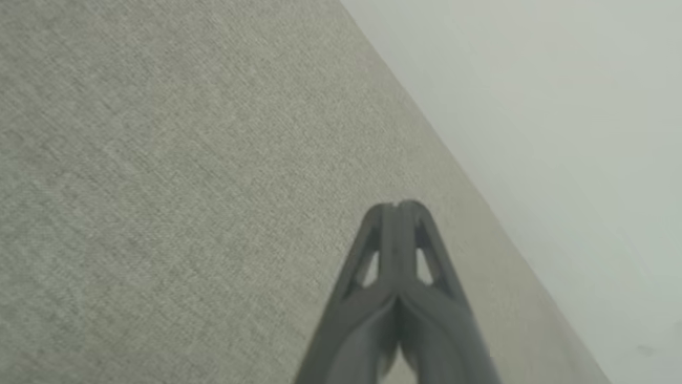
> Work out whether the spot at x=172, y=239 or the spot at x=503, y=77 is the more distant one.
The spot at x=503, y=77 is farther.
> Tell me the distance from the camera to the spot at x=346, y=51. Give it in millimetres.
I'd say 391 millimetres.
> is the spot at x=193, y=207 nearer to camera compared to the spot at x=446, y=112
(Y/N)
Y
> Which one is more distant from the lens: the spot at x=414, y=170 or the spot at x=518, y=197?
the spot at x=518, y=197
